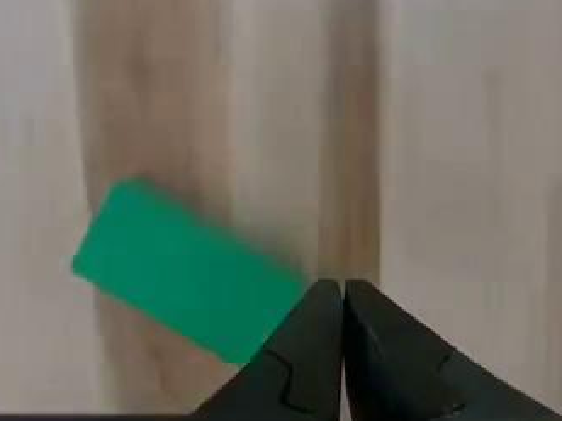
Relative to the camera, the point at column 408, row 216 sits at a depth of 158 mm.
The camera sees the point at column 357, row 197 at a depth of 158 mm.
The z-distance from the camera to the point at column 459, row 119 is 152 mm.
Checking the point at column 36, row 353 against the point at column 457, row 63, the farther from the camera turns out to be the point at column 36, row 353.
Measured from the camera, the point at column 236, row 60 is 155 mm away.
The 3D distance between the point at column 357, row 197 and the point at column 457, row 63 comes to 46 mm.
